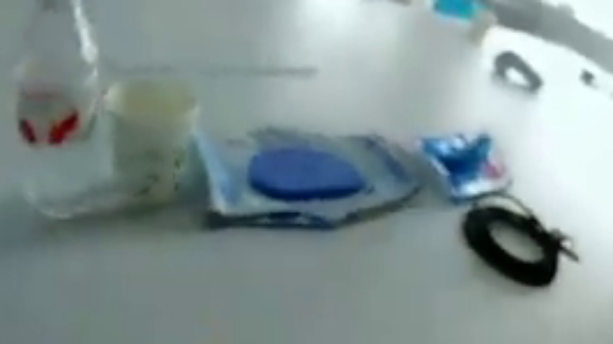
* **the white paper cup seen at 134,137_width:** 55 mm.
